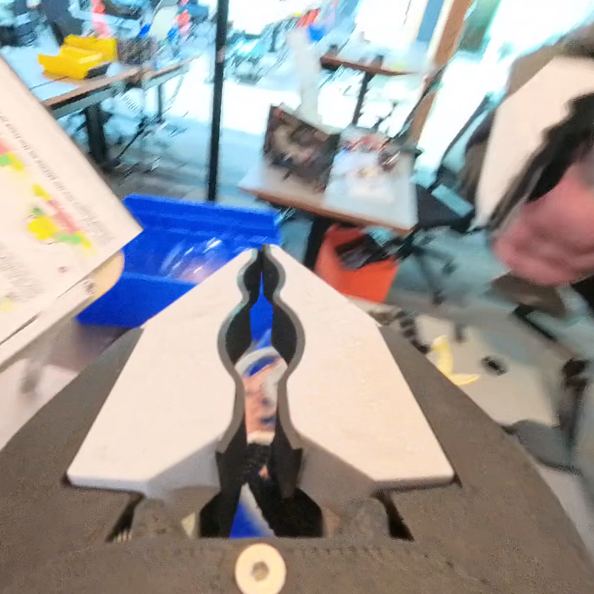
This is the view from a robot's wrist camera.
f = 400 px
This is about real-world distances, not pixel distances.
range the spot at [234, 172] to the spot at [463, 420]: 3.6 m
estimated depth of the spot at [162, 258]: 0.6 m
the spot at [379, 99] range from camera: 3.2 m
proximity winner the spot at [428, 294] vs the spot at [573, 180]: The spot at [573, 180]
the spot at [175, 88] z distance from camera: 3.8 m
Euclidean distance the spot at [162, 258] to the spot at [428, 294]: 2.1 m
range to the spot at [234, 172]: 3.4 m
